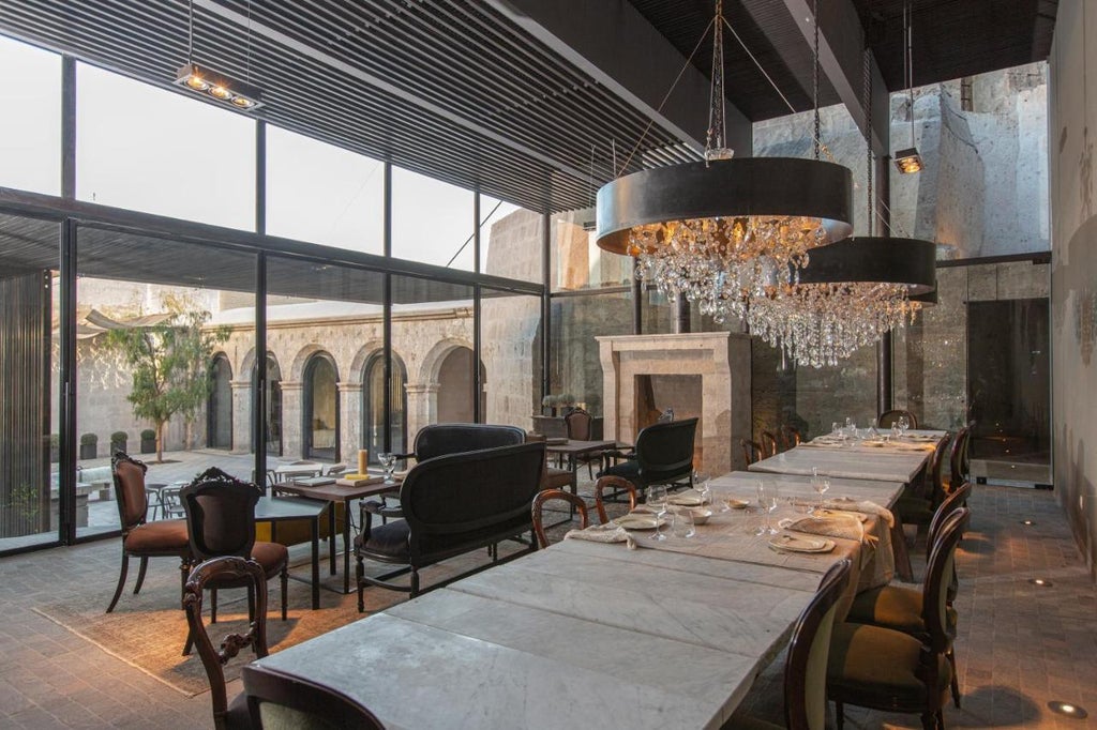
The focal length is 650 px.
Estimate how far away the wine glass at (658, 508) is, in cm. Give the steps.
Endpoints: (656, 485), (656, 540)
Actual size ≈ 27.0 cm
Apparent size = 540 - 485 = 55 px
Distance from the camera = focal length × actual size / apparent size = 650 × 27.0 / 55 = 319.1 cm
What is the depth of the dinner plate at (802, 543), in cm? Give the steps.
Endpoints: (769, 541), (835, 547)
Actual size ≈ 26.7 cm
Apparent size = √((835 - 769)² + (547 - 541)²) = 66 px
Distance from the camera = focal length × actual size / apparent size = 650 × 26.7 / 66 = 263.0 cm
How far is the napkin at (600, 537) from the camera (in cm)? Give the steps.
Endpoints: (565, 534), (637, 546)
Actual size ≈ 31.4 cm
Apparent size = √((637 - 565)² + (546 - 534)²) = 73 px
Distance from the camera = focal length × actual size / apparent size = 650 × 31.4 / 73 = 279.6 cm
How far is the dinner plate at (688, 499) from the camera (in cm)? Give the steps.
Endpoints: (668, 501), (702, 497)
Actual size ≈ 18.9 cm
Apparent size = √((702 - 668)² + (501 - 497)²) = 34 px
Distance from the camera = focal length × actual size / apparent size = 650 × 18.9 / 34 = 361.3 cm
